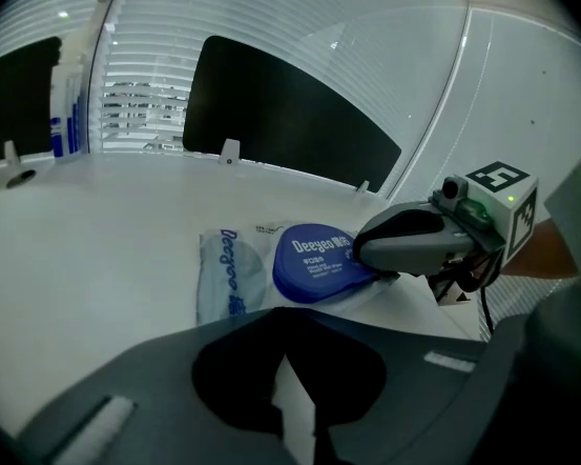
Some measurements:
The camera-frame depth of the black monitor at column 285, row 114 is 32 centimetres.
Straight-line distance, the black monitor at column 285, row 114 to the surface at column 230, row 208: 27 centimetres.
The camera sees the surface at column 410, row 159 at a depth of 71 centimetres.
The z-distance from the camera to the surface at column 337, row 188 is 51 centimetres.
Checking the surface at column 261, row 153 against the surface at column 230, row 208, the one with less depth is the surface at column 230, row 208.
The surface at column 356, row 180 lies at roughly 59 centimetres from the camera.
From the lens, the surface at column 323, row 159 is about 45 centimetres away.
